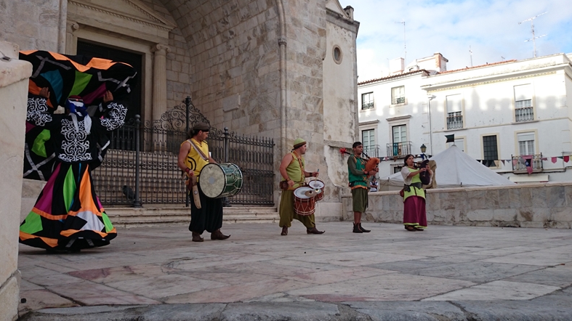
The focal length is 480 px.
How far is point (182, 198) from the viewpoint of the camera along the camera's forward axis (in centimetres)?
1177

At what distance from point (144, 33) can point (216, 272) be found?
1316 centimetres

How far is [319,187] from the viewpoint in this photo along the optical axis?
25.2 ft

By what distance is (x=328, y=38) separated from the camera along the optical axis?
57.7 ft

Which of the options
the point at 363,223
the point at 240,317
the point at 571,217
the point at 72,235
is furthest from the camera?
the point at 363,223

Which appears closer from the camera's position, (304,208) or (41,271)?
(41,271)

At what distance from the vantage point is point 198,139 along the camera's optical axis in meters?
6.43

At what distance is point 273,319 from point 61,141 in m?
3.65

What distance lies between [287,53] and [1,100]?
457 inches

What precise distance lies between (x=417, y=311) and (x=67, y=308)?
169cm

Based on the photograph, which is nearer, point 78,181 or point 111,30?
point 78,181

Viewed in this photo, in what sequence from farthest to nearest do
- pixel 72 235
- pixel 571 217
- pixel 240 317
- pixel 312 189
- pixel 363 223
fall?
pixel 363 223, pixel 571 217, pixel 312 189, pixel 72 235, pixel 240 317

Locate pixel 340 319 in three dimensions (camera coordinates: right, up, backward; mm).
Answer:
(246, -720, -2144)

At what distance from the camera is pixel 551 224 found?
389 inches

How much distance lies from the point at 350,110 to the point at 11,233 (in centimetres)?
1633

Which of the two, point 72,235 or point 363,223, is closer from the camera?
point 72,235

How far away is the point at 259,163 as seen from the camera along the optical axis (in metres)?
12.9

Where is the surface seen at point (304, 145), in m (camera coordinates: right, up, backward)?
(0.29, 0.24, -7.69)

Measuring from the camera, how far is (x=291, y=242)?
6003 millimetres

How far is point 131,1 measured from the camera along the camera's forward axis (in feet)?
48.3

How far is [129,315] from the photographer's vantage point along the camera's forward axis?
2.18 metres

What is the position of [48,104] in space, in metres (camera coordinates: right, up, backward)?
(-2.51, 0.59, -5.01)

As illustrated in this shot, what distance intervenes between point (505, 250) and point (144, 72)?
42.2ft
